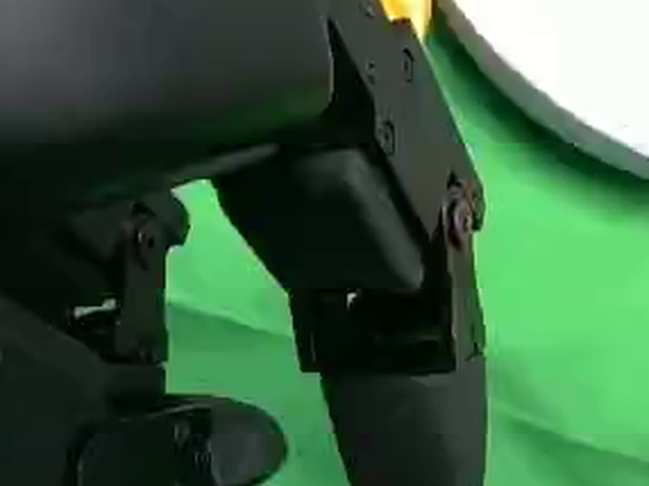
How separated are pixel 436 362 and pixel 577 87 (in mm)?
250

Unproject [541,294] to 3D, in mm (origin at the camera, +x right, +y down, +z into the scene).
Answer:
(70, 17, 287)

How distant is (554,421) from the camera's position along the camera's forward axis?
0.261m

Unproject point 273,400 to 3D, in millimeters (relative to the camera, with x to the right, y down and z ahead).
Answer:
(-14, 44, 244)

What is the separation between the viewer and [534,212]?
308 millimetres

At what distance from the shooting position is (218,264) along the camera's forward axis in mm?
257

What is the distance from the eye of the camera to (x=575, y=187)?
322 millimetres

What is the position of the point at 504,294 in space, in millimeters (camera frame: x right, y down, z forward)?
(57, 16, 282)

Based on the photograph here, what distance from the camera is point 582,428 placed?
0.863ft

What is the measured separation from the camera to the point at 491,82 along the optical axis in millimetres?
340

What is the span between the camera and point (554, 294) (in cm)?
28.9

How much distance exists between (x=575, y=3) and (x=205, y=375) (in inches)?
9.50

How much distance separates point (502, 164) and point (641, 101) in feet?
0.278

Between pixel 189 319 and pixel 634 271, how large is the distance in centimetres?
15.7

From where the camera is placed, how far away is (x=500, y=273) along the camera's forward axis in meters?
0.287

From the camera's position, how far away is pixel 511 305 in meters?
0.281
